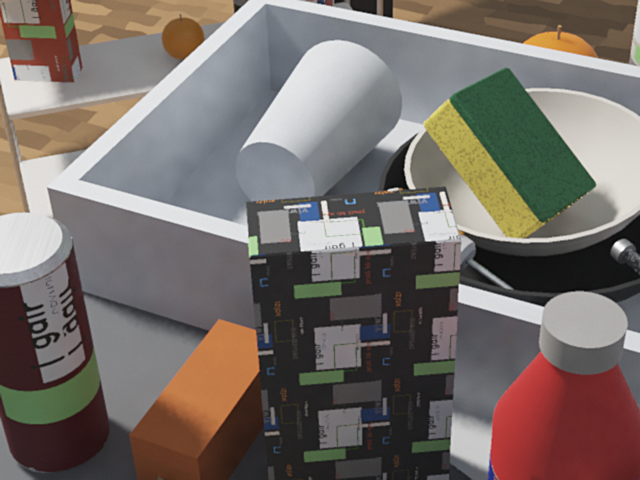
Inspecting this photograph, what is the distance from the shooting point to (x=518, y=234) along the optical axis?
696 millimetres

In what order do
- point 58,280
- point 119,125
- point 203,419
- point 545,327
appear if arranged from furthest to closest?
point 119,125 > point 203,419 > point 58,280 > point 545,327

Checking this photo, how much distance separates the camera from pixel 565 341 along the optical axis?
424 millimetres

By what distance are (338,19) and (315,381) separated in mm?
373

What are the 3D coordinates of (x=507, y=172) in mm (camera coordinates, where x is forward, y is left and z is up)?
(685, -106, 38)

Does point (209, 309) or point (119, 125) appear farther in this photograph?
point (119, 125)

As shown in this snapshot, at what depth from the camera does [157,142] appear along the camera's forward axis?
0.770 m

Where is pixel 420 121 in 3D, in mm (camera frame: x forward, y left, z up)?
(862, -72, 84)

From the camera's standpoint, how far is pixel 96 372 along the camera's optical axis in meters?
0.610

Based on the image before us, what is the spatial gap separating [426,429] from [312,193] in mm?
218

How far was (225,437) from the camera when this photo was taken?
60.0 cm

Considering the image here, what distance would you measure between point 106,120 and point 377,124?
128.6cm

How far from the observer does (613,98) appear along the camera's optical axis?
78.3cm

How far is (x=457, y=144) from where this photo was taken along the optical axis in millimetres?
701

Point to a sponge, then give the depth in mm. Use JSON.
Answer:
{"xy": [509, 154], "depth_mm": 689}

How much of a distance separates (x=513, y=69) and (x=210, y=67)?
0.662 feet

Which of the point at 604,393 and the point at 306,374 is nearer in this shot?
the point at 604,393

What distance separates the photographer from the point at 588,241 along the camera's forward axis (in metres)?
0.674

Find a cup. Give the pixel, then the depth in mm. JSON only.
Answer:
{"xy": [320, 123], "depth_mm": 748}
